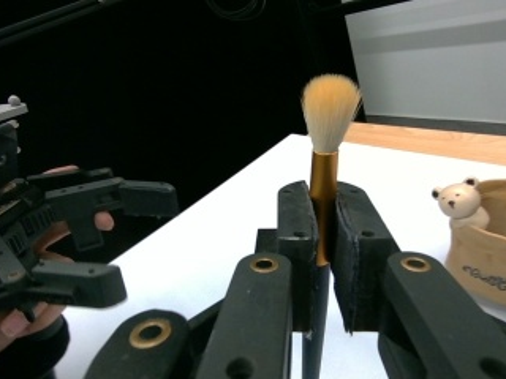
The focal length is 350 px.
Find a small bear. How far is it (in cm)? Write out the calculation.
Pixel: (457, 198)
Edges: (454, 183), (466, 224)
Size in the image = √((466 − 454)² + (224 − 183)²) = 43 px
Physical size ≈ 3.0 cm
Distance from the camera = focal length × physical size / size in the image = 350 × 3.0 / 43 = 24.4 cm
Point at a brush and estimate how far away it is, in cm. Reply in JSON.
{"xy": [332, 97], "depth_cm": 8.4}
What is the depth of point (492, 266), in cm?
24.3
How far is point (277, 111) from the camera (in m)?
1.614
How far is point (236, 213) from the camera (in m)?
0.514
